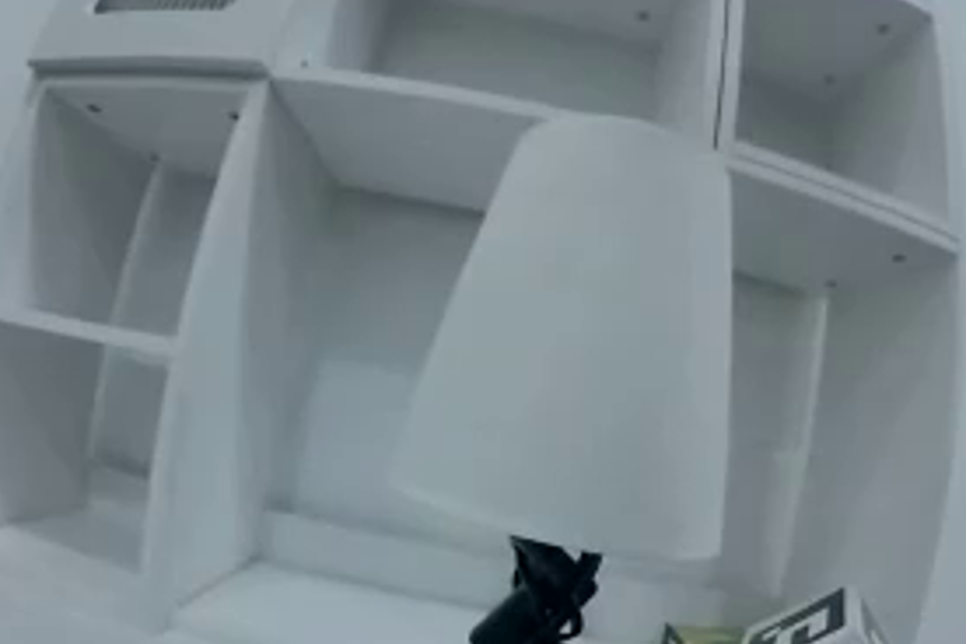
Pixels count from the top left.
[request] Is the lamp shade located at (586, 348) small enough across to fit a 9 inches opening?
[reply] yes
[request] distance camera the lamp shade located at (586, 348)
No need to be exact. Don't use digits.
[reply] seven inches
